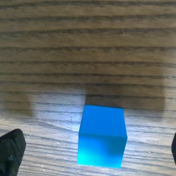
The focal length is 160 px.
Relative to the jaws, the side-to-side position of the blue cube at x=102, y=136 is 0.1 inches to the right.
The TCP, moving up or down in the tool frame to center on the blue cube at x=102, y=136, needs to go 0.5 inches up.
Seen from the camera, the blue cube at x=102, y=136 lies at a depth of 3.3 inches.
